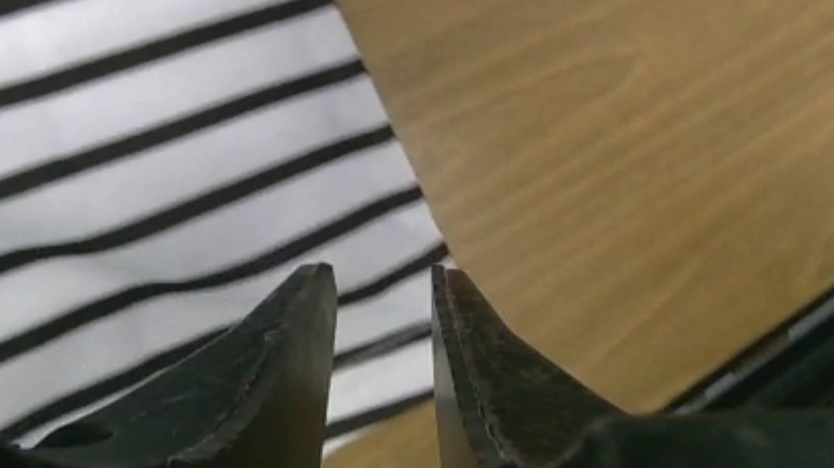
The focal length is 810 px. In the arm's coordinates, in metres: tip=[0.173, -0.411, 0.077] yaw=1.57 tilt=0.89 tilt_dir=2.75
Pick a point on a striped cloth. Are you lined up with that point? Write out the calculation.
Striped cloth: at (66, 107)
Spot straight below the gripper: (285, 239)
Error right in the image ≈ -0.051 m
Error up in the image ≈ 0.033 m
Image right, in the arm's axes = (cos(yaw), sin(yaw)) = (cos(1.57), sin(1.57)) = (0.001, 1.000)
Image up, in the arm's axes = (-sin(yaw), cos(yaw)) = (-1.000, 0.001)
Move = error right × image right + error up × image up = -0.051 × (0.001, 1.000) + 0.033 × (-1.000, 0.001) = (-0.033, -0.051) m
Target = tip + move = (0.173, -0.411) + (-0.033, -0.051) = (0.140, -0.462) m
Distance to move = √((-0.033)² + (-0.051)²) = 0.061 m
Lined up (within 0.02 m)? 0.061 ≥ 0.02, so no
